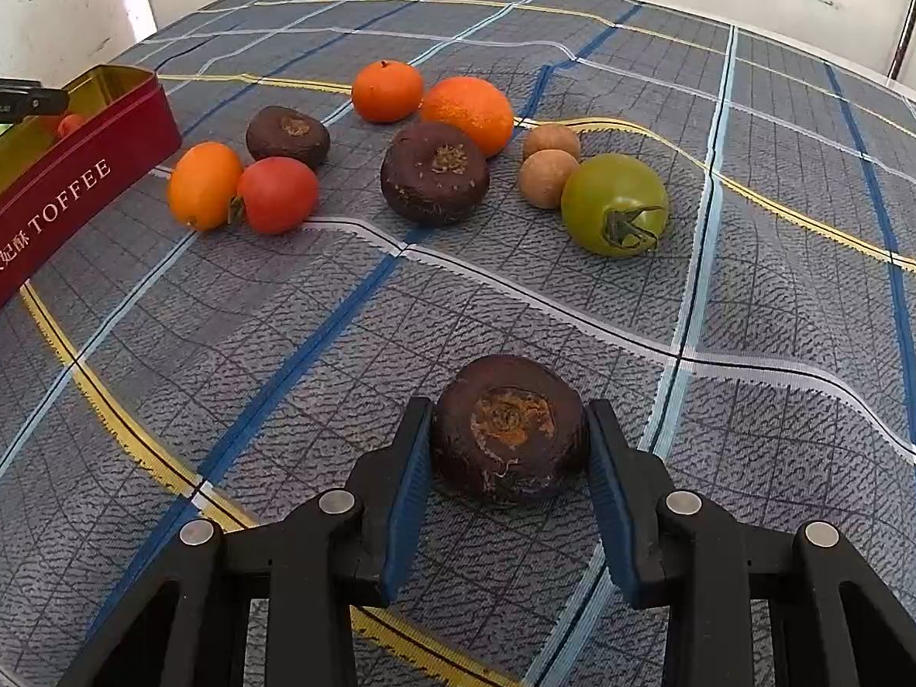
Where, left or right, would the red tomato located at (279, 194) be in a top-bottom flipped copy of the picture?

Left.

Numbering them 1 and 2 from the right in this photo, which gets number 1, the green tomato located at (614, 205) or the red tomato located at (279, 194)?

The green tomato.

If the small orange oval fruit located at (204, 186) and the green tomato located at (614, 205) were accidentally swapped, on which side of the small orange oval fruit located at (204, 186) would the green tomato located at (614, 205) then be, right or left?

Left.

